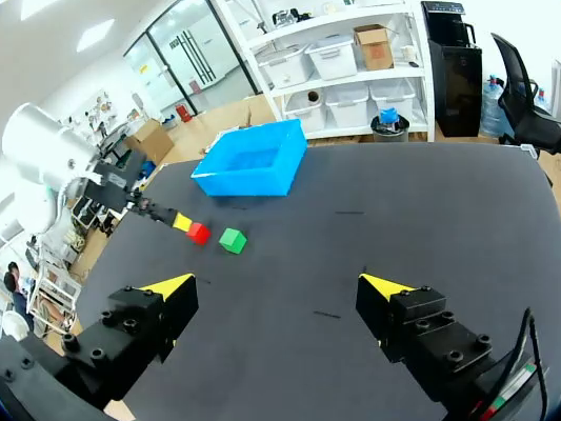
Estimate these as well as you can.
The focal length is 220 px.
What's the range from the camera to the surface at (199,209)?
Maybe 50.2cm.
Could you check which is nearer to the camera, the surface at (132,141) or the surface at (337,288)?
The surface at (337,288), by the look of it.
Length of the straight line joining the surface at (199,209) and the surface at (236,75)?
Approximately 357.1cm.
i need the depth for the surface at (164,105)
396.3cm from the camera.
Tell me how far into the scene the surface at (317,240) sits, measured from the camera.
The depth is 33.0cm.
